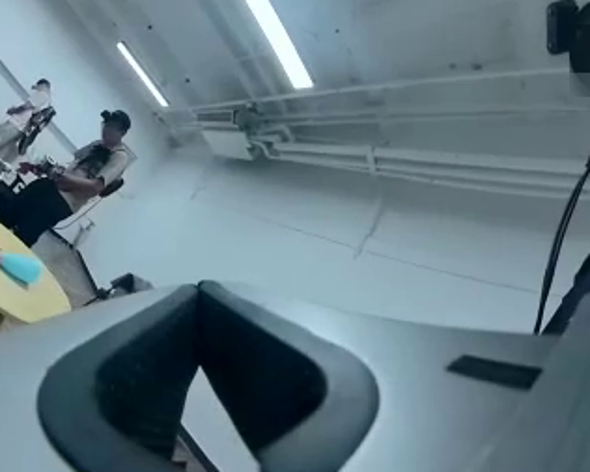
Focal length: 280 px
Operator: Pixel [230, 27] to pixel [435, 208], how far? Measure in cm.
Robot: Roughly 390.0 centimetres.
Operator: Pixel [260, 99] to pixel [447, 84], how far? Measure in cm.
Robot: Roughly 254.1 centimetres.
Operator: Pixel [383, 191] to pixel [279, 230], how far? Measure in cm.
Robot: Roughly 158.4 centimetres.
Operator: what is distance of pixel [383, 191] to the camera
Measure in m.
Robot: Roughly 4.010 metres.
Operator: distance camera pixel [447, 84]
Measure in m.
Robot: Roughly 3.254 metres.
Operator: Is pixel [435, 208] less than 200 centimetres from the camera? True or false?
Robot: False.
